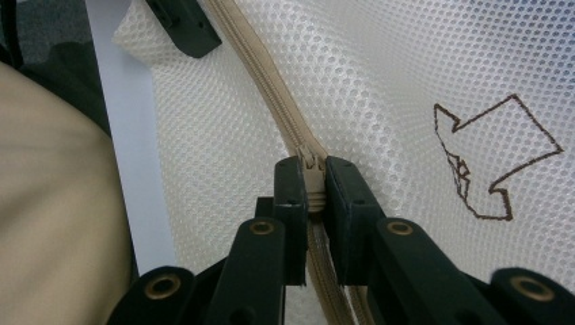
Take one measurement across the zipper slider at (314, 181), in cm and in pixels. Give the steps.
Actual span ≈ 2.3 cm
Edge pixels: (307, 146), (320, 211)
Apparent span = √((320 - 307)² + (211 - 146)²) = 66 px
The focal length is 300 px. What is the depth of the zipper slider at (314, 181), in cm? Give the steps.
Depth = focal length × actual span / apparent span = 300 × 2.3 / 66 = 10.5 cm
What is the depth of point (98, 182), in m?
0.200
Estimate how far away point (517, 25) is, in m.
0.157
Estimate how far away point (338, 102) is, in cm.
10.0
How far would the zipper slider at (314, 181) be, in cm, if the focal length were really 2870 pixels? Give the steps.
Depth = focal length × actual span / apparent span = 2870 × 2.3 / 66 = 100.0 cm
